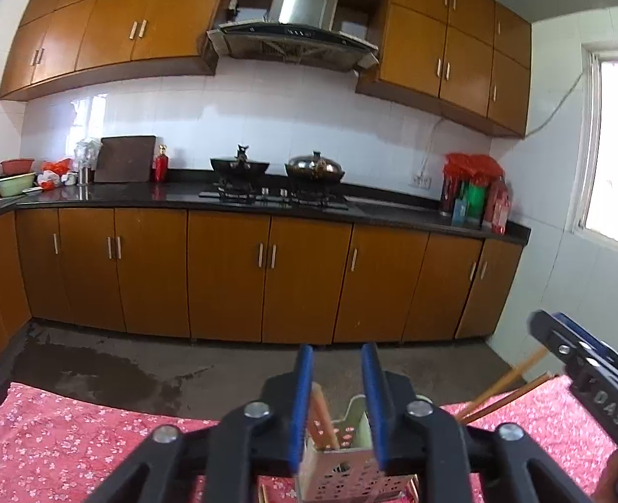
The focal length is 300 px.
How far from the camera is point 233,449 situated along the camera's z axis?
6.1 centimetres

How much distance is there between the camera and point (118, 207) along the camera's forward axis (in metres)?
1.190

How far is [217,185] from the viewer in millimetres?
1634

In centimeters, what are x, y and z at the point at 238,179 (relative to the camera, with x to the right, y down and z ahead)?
(-35.4, -36.3, 145.7)

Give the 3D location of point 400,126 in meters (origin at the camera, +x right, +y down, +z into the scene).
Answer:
(0.584, -0.841, 1.825)

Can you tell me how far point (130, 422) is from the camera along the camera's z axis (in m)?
0.322

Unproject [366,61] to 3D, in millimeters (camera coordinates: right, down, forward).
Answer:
(290, -1059, 1420)

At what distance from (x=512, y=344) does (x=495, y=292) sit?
37.2cm

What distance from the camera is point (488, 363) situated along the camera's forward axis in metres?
1.578

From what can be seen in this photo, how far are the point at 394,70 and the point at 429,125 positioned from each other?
62.0 centimetres

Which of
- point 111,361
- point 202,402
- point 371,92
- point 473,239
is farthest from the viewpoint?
point 371,92

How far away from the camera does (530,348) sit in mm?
1420

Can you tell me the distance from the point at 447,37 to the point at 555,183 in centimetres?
107.8

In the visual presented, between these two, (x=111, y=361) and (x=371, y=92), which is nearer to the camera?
(x=111, y=361)

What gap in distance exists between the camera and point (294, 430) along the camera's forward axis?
0.072 meters

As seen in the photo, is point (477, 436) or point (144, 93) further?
point (144, 93)

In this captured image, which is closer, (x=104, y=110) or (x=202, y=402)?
(x=202, y=402)

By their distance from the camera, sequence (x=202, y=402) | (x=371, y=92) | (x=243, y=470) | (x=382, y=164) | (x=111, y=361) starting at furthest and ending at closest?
(x=382, y=164), (x=371, y=92), (x=111, y=361), (x=202, y=402), (x=243, y=470)

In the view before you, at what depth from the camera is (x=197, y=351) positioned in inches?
56.97

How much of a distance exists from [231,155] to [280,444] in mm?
1853

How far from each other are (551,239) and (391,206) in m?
1.041

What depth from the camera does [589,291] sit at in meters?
1.064

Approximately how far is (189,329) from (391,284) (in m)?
1.069
